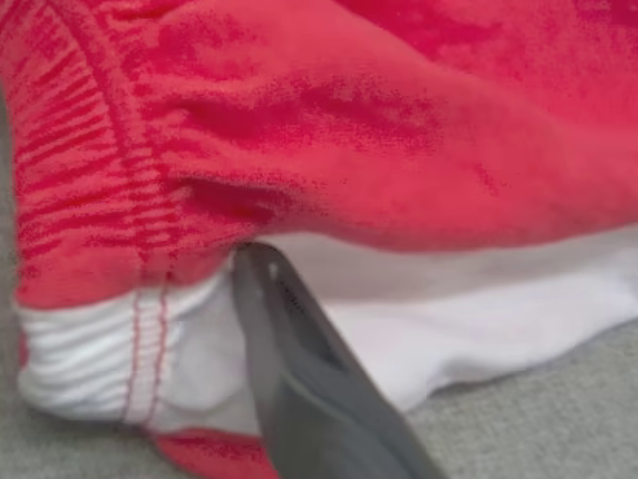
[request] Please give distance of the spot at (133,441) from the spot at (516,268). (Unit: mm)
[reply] 84 mm
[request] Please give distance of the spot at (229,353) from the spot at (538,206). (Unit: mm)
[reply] 64 mm
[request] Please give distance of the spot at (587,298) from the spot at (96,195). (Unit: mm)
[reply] 107 mm
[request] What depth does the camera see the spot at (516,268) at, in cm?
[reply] 15.9 cm
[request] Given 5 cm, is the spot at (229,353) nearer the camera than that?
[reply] no
